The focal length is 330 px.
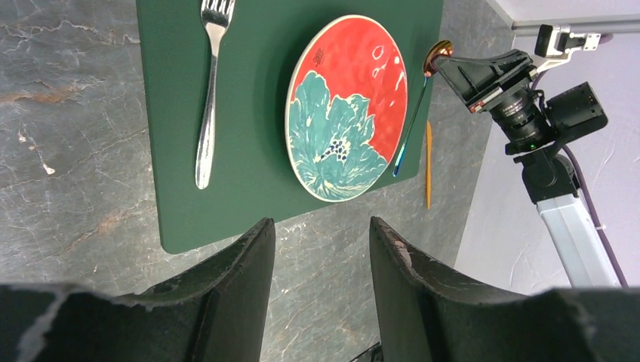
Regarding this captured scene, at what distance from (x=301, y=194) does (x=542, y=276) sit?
72.7 centimetres

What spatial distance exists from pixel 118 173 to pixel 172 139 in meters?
0.048

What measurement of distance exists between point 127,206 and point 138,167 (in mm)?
33

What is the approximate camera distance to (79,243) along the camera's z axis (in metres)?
0.245

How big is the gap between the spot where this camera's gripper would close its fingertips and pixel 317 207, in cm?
28.0

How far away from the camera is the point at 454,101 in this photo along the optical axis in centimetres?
63.4

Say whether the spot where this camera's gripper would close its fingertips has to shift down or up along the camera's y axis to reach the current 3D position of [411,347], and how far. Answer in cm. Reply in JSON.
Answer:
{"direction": "down", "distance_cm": 2.0}

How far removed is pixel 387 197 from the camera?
550 millimetres

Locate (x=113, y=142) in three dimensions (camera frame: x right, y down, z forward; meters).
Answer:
(-0.160, -0.030, 0.244)

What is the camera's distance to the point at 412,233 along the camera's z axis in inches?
25.91

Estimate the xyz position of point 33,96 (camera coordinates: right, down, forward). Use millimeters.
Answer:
(-186, -55, 206)

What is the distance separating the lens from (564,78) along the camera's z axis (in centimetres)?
74.7

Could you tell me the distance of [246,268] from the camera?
9.1 cm

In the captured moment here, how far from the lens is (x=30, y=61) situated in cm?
20.1

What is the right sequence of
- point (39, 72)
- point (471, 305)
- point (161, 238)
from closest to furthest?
1. point (471, 305)
2. point (39, 72)
3. point (161, 238)

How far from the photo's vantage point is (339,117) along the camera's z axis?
0.393 metres

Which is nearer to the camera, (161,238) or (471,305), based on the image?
(471,305)

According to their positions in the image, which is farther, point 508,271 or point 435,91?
point 508,271

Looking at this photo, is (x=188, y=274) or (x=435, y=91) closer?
(x=188, y=274)

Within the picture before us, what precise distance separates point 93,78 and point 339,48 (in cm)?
23.2

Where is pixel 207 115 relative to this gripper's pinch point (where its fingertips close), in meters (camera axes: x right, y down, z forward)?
(-0.102, -0.077, 0.137)

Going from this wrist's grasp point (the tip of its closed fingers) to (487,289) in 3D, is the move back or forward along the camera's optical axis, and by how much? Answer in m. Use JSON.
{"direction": "back", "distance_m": 0.078}

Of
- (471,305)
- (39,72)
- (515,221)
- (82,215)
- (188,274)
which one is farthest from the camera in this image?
(515,221)

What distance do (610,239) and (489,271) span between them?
27.5cm

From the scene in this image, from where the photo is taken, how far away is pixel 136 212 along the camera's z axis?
0.269 meters

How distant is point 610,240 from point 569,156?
372 mm

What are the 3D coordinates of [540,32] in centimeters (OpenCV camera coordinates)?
(30.3, -21.0, 45.4)
